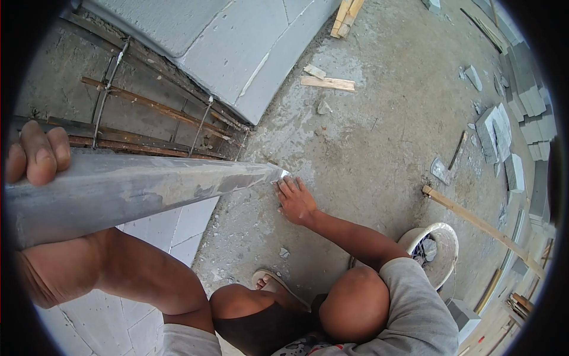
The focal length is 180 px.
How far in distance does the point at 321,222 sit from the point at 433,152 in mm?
490

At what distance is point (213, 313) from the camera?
0.238 m

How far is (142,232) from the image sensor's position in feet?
0.951

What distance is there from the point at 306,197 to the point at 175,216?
1.187ft

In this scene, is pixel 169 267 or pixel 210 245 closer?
pixel 169 267

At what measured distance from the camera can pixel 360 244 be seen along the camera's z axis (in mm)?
345

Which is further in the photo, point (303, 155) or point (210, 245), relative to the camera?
point (210, 245)

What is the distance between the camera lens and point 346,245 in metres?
0.379

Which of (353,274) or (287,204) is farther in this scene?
(287,204)

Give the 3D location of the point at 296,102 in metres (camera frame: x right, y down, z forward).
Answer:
(0.045, -0.268, 0.576)

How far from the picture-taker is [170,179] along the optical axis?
11.7 cm

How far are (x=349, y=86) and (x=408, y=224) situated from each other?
522mm

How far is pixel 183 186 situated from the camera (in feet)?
0.448

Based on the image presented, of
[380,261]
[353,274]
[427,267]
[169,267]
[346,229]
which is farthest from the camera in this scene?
[427,267]

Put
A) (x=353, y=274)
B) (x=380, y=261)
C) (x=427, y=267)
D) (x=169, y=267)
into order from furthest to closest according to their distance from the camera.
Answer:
1. (x=427, y=267)
2. (x=380, y=261)
3. (x=353, y=274)
4. (x=169, y=267)

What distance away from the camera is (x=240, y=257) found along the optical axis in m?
0.619

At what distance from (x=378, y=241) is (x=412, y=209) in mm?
330

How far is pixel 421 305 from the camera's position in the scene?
149 mm

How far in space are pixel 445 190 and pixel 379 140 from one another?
13.39 inches

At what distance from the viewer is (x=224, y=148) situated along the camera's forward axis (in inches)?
24.28

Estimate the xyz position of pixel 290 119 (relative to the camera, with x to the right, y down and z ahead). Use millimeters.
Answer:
(23, -205, 582)

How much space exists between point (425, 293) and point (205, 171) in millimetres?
334

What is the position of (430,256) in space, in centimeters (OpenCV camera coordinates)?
(51.6, 26.3, 44.2)
